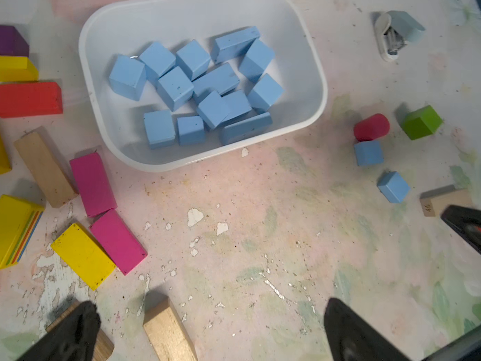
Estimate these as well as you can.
Q1. With image x growing to the right, if the target is the yellow brick seen at (75, 245) and the gripper is at the blue cube seen at (393, 186), is the error (target x minus gripper x) negative or positive?
Options: negative | positive
A1. negative

Q2. Scanning the photo from the right edge inward, does the blue cube seen at (393, 186) show up earlier than the wooden block seen at (41, 162)?
Options: no | yes
A2. yes

Q3. To get the yellow brick seen at (75, 245) centred in the shot as soon as possible, should the camera turn left or right?
Options: right | left
A3. left

